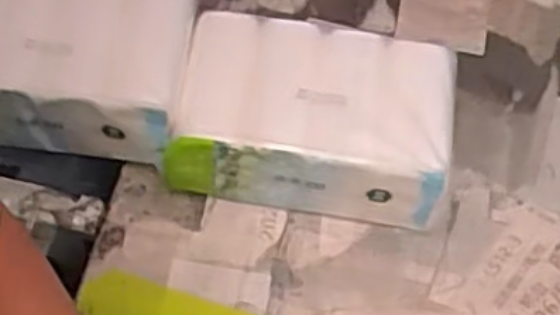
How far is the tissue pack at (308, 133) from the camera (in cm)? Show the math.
Edges: (179, 98), (452, 141)
True span ≈ 22.6 cm
Span in pixels = √((452 − 179)² + (141 − 98)²) = 276 px
Focal length ≈ 840 px
Depth = focal length × true span ÷ span in pixels = 840 × 22.6 ÷ 276 = 68.8 cm
